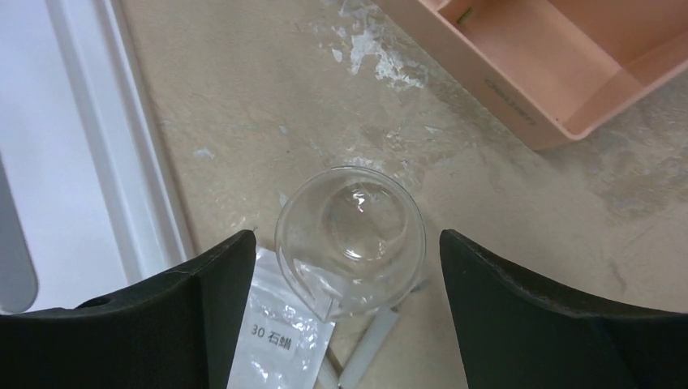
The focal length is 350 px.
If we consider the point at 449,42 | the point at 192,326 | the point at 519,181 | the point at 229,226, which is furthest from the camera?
the point at 229,226

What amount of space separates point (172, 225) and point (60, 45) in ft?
0.42

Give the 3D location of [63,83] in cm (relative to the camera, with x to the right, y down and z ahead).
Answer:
(-17.2, -7.0, 20.9)

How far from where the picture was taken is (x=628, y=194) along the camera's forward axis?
183mm

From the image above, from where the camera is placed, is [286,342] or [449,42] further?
[286,342]

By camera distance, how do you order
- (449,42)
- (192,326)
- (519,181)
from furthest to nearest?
1. (519,181)
2. (449,42)
3. (192,326)

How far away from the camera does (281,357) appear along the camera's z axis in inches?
7.70

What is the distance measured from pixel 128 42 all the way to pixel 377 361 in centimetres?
24.3

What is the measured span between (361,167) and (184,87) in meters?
0.12

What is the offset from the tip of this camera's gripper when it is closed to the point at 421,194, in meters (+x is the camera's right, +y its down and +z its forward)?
(0.041, -0.019, 0.047)

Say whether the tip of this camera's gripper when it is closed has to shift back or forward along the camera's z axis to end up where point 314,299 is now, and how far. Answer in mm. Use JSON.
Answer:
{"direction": "forward", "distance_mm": 42}

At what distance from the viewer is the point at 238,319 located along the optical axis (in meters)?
0.13

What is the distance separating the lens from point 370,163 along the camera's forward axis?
0.655 feet

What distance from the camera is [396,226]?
0.19 m

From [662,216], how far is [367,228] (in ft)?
0.50

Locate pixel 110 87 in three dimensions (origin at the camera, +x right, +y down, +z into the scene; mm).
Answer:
(-141, -66, 205)

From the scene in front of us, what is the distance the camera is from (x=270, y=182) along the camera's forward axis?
20.7 cm

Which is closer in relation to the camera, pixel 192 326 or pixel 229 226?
pixel 192 326

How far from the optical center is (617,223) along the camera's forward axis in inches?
7.24

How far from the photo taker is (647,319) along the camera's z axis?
0.148ft

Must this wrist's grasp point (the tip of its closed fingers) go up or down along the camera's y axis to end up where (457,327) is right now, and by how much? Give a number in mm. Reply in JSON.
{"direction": "down", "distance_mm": 30}

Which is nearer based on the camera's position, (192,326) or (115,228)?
(192,326)

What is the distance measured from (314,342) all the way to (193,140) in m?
0.14

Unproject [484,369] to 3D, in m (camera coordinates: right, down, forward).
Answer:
(0.039, 0.049, 0.101)

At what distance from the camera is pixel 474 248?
0.12 m

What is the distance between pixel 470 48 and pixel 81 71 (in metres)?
0.22

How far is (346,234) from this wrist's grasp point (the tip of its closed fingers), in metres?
0.05
